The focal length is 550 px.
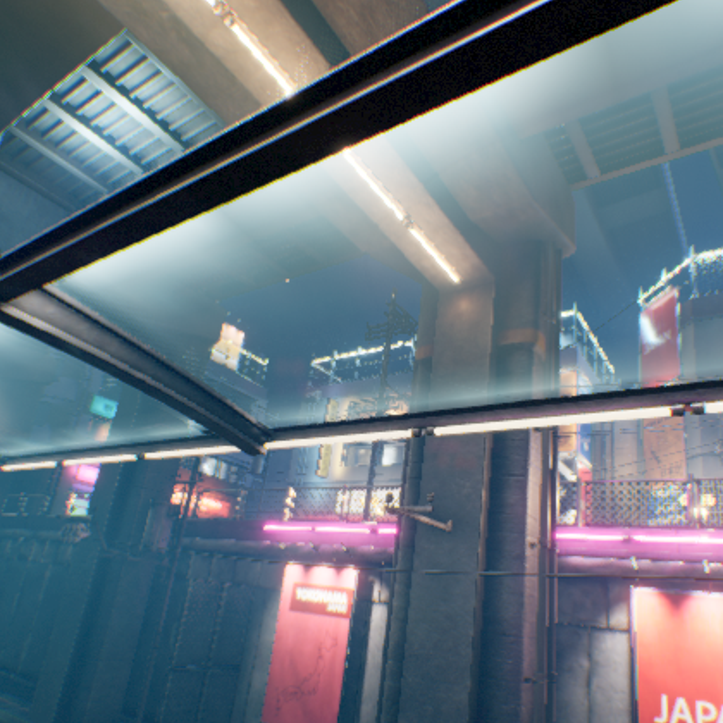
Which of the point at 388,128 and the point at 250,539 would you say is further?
the point at 250,539

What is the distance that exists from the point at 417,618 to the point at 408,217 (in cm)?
834

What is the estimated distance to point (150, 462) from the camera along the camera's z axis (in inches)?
780

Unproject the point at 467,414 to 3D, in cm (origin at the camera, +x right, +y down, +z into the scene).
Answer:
(103, 53, 522)

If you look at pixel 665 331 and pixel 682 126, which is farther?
pixel 665 331

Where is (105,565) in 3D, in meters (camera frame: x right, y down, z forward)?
(-8.68, 7.05, 18.62)

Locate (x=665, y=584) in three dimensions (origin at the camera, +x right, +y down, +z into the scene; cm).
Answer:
(637, 469, 1075)

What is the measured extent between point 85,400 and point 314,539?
2542 centimetres

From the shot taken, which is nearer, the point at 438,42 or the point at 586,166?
the point at 438,42

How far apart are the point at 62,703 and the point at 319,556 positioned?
31.0 ft

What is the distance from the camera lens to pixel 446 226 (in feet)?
39.0

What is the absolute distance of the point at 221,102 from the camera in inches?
423

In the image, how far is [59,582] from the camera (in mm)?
24287

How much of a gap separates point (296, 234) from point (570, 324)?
40.0 meters

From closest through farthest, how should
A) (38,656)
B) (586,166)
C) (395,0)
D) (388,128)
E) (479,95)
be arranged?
1. (388,128)
2. (395,0)
3. (479,95)
4. (586,166)
5. (38,656)

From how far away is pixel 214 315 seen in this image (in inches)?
881

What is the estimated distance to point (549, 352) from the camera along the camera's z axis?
41.1 ft

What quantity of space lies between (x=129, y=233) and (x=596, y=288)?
4527 cm

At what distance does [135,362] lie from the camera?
5.52 meters

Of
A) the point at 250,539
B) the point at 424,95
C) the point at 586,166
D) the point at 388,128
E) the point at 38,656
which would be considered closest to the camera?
the point at 424,95

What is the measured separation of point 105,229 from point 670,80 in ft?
33.4

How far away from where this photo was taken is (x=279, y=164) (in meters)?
2.81

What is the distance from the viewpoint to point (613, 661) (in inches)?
422
